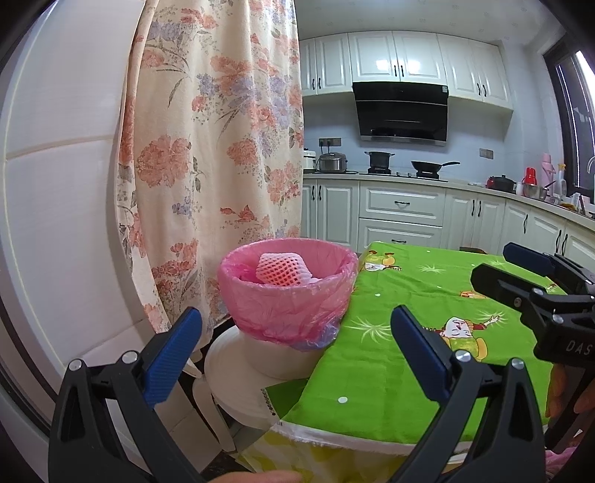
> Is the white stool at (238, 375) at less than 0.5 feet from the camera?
No
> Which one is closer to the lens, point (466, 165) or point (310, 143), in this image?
Point (466, 165)
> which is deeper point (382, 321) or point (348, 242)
Point (348, 242)
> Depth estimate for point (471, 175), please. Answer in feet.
Roughly 5.8 feet
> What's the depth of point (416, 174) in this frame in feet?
Roughly 6.0 feet
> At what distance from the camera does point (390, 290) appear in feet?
Roughly 1.4 feet
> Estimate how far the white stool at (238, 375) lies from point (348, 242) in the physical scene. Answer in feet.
Roughly 5.8 feet
